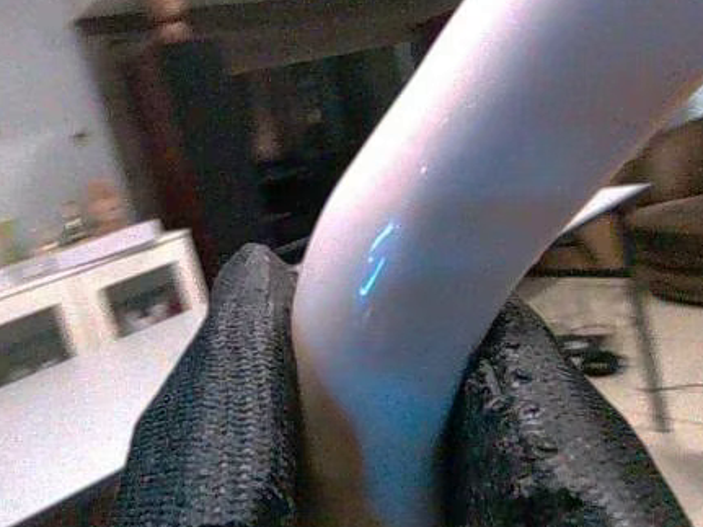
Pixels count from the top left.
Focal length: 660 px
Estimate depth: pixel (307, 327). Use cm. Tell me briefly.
From the viewpoint of this photo, pixel (307, 327) is 7.1cm away.
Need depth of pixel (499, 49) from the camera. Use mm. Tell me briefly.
Pixel (499, 49) appears at a camera distance of 64mm.
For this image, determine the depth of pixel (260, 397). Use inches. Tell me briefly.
From the lens, pixel (260, 397) is about 2.4in away.
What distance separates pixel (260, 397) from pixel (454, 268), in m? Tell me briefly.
The segment joining pixel (260, 397) and pixel (454, 268) has a length of 0.022m.
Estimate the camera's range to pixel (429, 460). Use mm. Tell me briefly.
From the lens, pixel (429, 460) is about 73mm away.
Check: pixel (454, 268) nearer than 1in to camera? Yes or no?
No.
